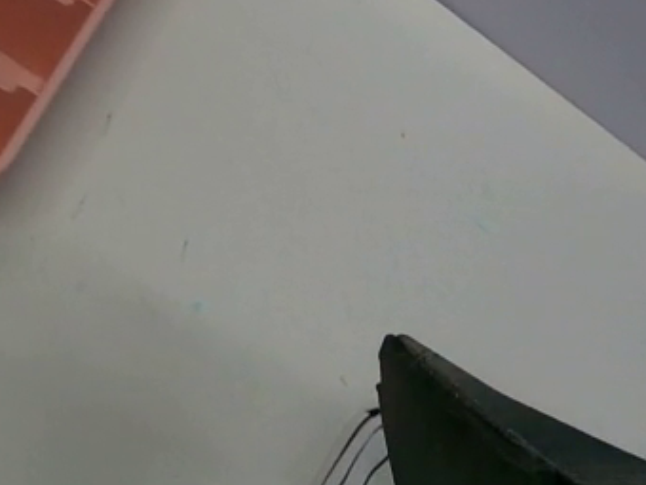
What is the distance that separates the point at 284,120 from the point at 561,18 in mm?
263

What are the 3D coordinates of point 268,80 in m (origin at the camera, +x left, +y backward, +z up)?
(0.037, -0.499, 0.108)

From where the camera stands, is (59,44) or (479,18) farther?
(479,18)

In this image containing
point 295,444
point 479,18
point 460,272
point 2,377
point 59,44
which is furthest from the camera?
point 479,18

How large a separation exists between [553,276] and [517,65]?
0.19m

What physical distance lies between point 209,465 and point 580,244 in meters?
0.38

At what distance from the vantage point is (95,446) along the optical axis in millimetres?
358

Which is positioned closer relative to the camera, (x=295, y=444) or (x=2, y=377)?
(x=2, y=377)

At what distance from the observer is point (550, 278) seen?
0.60 m

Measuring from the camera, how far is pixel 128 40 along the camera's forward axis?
17.52 inches

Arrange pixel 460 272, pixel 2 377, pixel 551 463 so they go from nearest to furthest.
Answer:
pixel 551 463
pixel 2 377
pixel 460 272

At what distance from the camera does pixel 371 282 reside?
49.4 centimetres

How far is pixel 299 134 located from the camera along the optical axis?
1.639 feet

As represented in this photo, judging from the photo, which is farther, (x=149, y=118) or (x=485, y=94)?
(x=485, y=94)

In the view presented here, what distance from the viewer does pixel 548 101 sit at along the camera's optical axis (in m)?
0.67

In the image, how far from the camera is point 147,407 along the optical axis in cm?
38.0

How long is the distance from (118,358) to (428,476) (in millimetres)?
288

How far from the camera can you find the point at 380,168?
0.53 m

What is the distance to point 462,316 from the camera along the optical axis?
0.53 meters

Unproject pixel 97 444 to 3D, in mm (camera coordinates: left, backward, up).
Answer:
(112, -358, -101)

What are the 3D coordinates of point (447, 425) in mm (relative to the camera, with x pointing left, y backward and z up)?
(-18, -111, -27)

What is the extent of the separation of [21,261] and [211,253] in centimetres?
11.1

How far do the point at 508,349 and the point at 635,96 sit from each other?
267 mm
